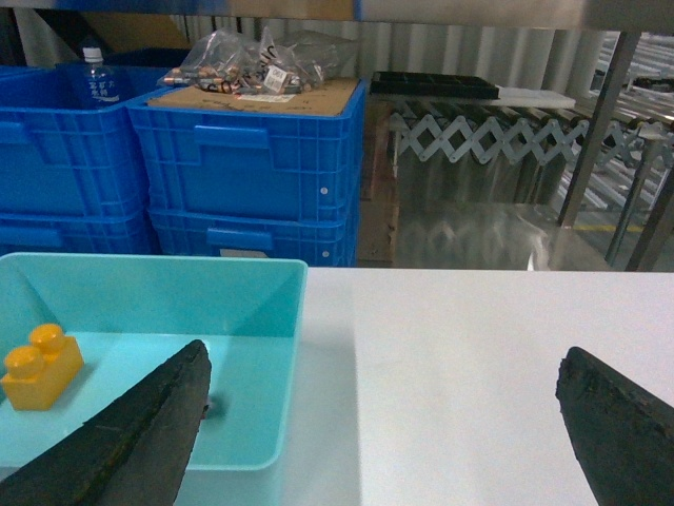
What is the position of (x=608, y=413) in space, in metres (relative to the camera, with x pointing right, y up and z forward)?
(0.052, -0.029, 0.082)

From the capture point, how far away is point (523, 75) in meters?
2.000

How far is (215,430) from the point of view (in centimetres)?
37.1

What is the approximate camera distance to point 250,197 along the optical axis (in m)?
0.639

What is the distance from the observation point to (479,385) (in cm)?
44.2

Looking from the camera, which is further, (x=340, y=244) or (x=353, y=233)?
(x=353, y=233)

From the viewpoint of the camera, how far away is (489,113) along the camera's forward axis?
4.945 ft

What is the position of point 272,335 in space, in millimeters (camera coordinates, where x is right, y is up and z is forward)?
(-78, -81, 477)

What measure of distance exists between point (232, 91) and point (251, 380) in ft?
1.794

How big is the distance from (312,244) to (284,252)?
47 millimetres

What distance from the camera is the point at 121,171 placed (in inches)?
24.13

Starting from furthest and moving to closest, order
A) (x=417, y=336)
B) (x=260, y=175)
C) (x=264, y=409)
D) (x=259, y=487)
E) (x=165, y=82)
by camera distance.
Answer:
(x=165, y=82) → (x=260, y=175) → (x=417, y=336) → (x=264, y=409) → (x=259, y=487)

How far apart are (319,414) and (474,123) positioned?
52.89 inches

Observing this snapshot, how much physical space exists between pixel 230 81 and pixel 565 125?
1258mm

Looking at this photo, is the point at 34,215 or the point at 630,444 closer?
the point at 630,444

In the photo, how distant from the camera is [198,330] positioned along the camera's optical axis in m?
0.475

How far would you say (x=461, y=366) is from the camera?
18.26 inches
